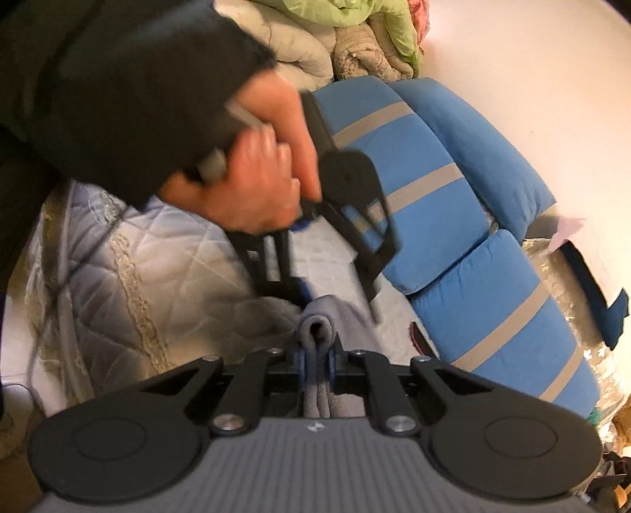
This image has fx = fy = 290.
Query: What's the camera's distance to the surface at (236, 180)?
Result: Estimated at 11.8 cm.
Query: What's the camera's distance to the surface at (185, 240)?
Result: Estimated at 22.1 cm.
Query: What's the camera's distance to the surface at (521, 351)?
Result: Estimated at 51.7 cm.
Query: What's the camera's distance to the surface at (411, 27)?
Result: Estimated at 63.0 cm.
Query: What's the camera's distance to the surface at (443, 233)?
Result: Estimated at 62.2 cm.
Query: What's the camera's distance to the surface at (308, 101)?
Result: Estimated at 18.1 cm.
